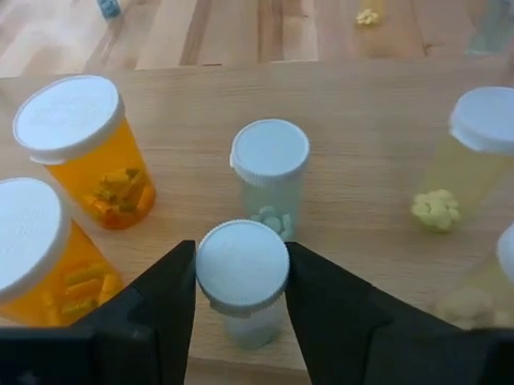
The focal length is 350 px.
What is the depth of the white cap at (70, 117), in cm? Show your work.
True size ≈ 4.2 cm
Edge pixels: (20, 143), (117, 94)
Apparent size = sqrt((117 - 20)^2 + (143 - 94)^2) = 109 px
Distance from the camera = focal length * true size / apparent size = 350 * 4.2 / 109 = 13.5 cm
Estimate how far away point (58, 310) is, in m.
0.125
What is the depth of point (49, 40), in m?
0.403
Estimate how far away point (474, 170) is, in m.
0.124
